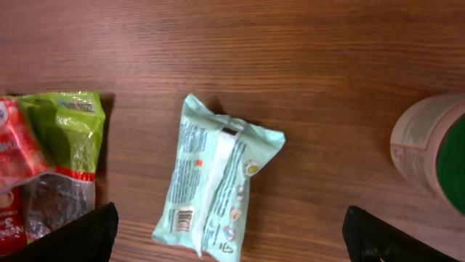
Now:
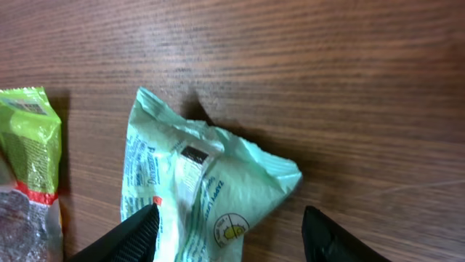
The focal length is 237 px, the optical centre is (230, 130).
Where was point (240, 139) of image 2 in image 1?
[250, 124]
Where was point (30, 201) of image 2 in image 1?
[73, 180]
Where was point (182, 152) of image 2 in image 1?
[222, 130]
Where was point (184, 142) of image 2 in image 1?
[221, 125]
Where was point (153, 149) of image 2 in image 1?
[204, 129]
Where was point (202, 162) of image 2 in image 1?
[234, 135]
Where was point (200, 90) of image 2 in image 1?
[221, 97]
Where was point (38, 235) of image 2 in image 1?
[79, 206]
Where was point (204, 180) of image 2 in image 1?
[236, 144]
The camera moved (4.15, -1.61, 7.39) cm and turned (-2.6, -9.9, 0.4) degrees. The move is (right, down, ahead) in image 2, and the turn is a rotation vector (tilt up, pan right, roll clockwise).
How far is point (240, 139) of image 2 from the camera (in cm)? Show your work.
Same point in image 1: (250, 124)
Lens distortion: small
Without the rotation = (250, 124) rotated by (2.6, 9.9, -0.4) degrees = (292, 113)
Parallax in x = 292 - 240 = 52 px
Pixels from centre = 292 - 230 = 62 px
Depth = (focal length * move right - pixels from centre * move ahead) / parallax = (237 * 4.15 - 62 * 7.39) / 52 = (983.55 - 458.18) / 52 = 525.37 / 52 = 10.1 cm
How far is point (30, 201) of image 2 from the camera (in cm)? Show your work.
Same point in image 1: (73, 180)
Lens distortion: small
Without the rotation = (73, 180) rotated by (2.6, 9.9, -0.4) degrees = (128, 166)
Parallax in x = 128 - 30 = 98 px
Pixels from centre = 128 - 230 = -102 px
Depth = (focal length * move right - pixels from centre * move ahead) / parallax = (237 * 4.15 - (-102) * 7.39) / 98 = (983.55 - (-753.78)) / 98 = 1737.33 / 98 = 17.7 cm
